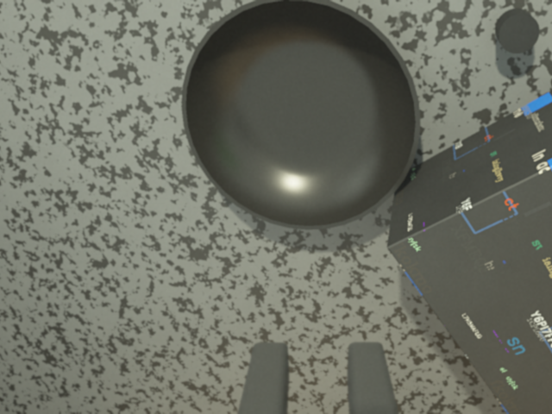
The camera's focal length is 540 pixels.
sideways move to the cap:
Right 113 millimetres.
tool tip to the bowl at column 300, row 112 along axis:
252 millimetres.
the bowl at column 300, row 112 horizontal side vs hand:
Left.
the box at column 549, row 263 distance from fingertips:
193 millimetres.
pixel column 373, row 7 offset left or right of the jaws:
Right 34 millimetres.
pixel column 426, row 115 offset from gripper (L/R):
Right 72 millimetres.
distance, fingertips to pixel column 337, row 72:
252 millimetres.
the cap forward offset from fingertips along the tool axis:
219 millimetres.
